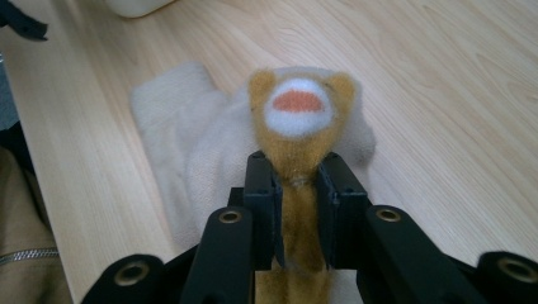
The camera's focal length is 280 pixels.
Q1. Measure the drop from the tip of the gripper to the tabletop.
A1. 12.1 cm

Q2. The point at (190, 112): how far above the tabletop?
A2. 2.2 cm

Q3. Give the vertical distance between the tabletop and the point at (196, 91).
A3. 2.0 cm

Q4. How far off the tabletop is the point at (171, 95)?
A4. 1.8 cm

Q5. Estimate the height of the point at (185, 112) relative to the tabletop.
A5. 2.0 cm

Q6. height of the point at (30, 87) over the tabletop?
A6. 0.0 cm

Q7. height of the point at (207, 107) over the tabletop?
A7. 2.6 cm

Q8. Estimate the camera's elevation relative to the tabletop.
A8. 22.9 cm

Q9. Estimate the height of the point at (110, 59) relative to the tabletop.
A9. 0.0 cm

